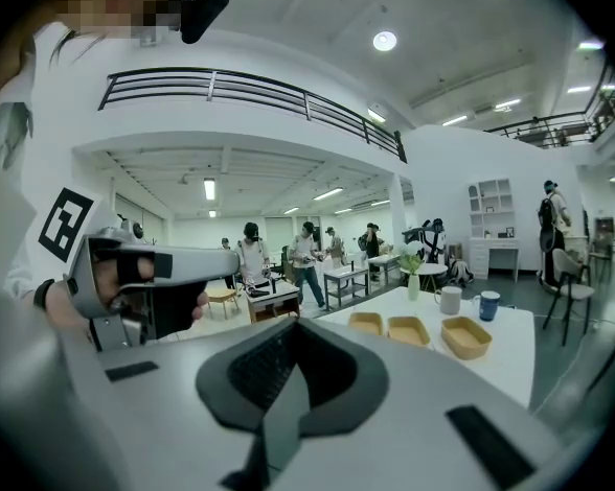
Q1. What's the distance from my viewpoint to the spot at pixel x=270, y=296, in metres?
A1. 1.713 m

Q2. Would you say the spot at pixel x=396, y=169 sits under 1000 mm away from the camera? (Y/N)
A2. N

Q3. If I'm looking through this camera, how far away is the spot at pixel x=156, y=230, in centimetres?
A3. 362.0 cm

